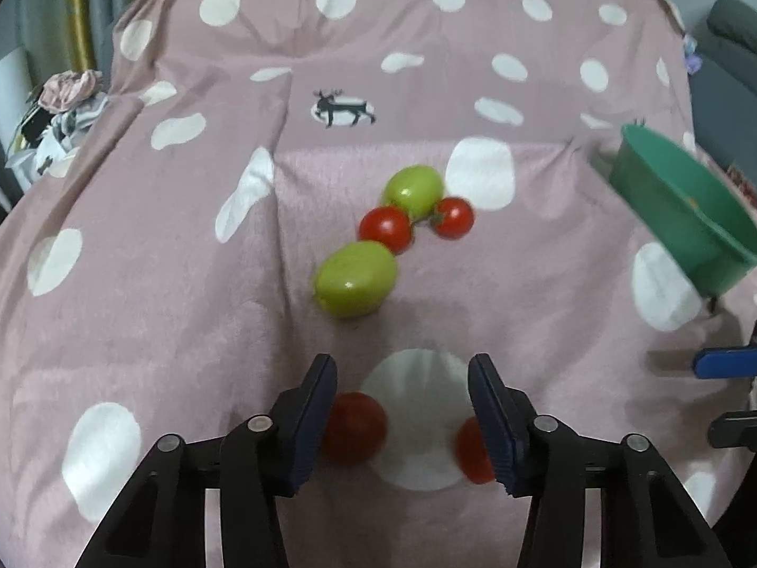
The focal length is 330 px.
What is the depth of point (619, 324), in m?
0.18
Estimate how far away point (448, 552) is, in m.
0.10
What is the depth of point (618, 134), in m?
0.40
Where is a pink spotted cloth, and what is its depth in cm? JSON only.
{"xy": [149, 303], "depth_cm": 15.4}
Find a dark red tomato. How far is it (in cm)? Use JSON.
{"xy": [384, 224], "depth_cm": 18.6}
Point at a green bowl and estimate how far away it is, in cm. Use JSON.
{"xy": [665, 191], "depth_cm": 18.3}
